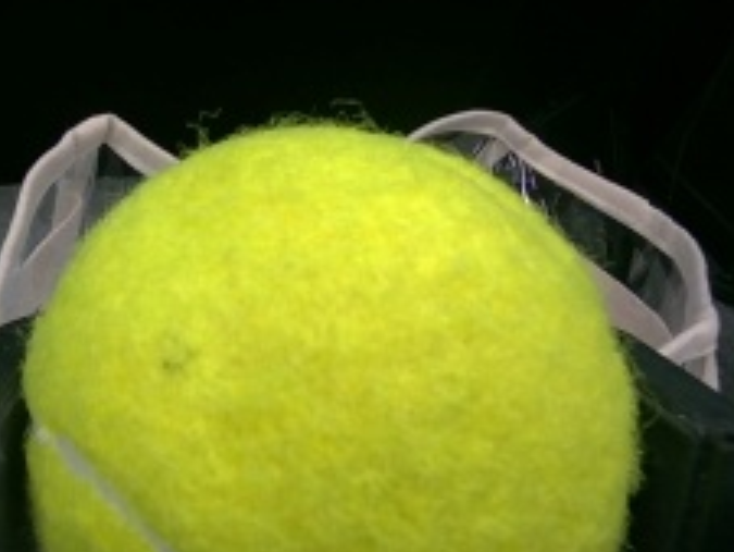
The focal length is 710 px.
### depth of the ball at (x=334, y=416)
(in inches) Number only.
2.3

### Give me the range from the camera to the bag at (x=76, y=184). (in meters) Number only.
0.234

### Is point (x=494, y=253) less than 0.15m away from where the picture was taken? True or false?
True

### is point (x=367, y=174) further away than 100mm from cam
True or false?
False

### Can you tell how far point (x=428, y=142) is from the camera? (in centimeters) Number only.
32.2

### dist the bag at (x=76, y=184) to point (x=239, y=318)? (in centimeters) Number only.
19.9

